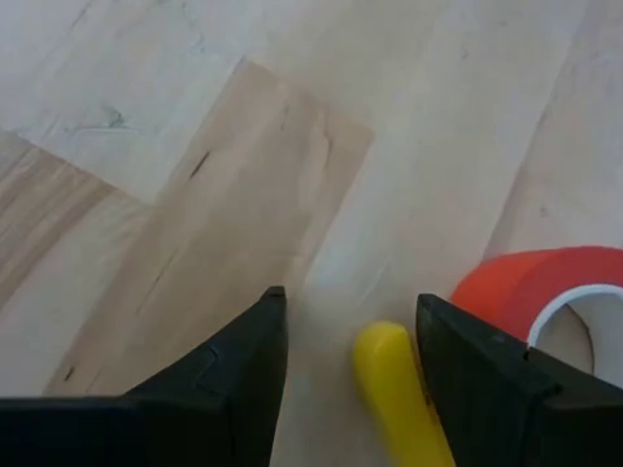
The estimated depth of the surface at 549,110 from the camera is 160 millimeters.
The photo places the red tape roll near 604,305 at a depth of 126 millimeters.
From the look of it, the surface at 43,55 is 122 millimeters from the camera.
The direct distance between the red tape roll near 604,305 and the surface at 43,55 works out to 183 millimeters.
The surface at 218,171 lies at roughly 129 millimeters from the camera.
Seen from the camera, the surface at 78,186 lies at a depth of 120 millimeters.
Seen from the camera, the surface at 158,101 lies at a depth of 128 millimeters.
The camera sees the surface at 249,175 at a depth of 132 millimeters.
